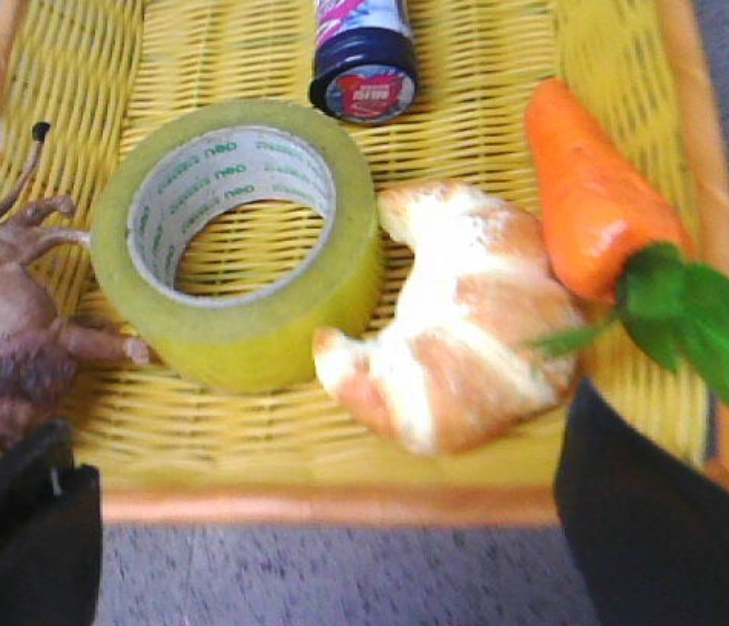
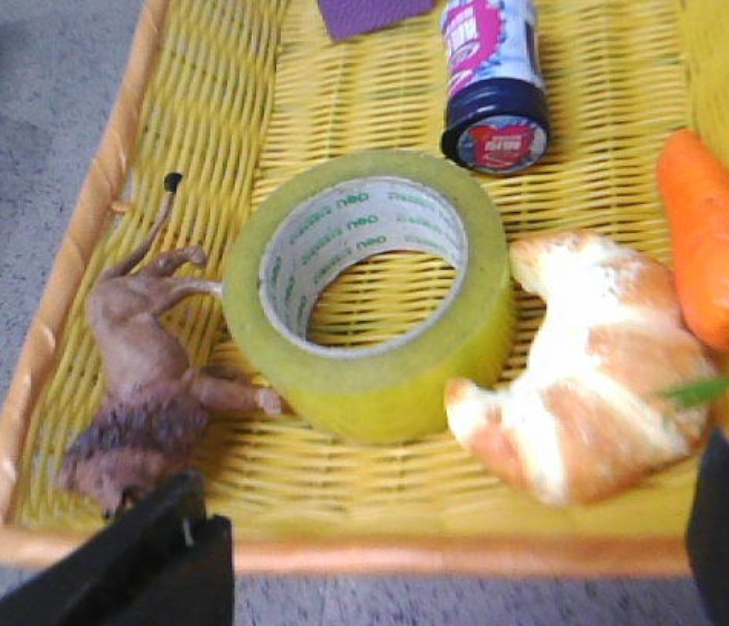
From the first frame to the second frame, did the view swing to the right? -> No
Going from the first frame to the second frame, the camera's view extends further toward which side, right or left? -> Left
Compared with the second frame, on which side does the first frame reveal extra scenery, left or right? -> Right
